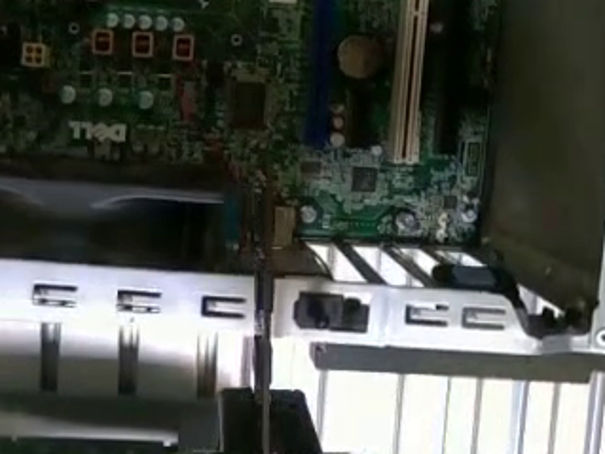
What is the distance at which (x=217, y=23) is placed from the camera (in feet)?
1.114

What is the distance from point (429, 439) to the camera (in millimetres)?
395

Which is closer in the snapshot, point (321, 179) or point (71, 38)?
point (71, 38)

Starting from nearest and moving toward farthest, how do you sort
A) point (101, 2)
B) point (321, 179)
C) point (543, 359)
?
1. point (543, 359)
2. point (101, 2)
3. point (321, 179)

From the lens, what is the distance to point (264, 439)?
141 mm

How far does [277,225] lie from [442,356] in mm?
139

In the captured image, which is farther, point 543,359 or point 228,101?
point 228,101

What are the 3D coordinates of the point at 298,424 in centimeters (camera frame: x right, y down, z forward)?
(-0.1, 3.8, 14.8)

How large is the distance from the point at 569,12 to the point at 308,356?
0.640ft

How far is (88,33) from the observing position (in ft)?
1.090

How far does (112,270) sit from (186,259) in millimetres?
28

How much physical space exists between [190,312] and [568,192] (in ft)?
0.537

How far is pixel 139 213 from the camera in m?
0.209

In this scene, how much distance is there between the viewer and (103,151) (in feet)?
1.124

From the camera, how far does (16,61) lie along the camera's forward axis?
12.96 inches

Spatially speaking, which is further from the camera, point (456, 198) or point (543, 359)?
point (456, 198)

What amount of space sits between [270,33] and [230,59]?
22 millimetres

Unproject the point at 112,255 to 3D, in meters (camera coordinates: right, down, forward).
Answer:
(-0.054, 0.008, 0.208)

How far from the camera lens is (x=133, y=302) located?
194mm

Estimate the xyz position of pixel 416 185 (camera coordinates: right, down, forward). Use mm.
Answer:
(53, -20, 364)

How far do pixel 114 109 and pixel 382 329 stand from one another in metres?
0.192

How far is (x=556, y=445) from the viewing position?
406mm

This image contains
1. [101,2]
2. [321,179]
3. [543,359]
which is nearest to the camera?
[543,359]
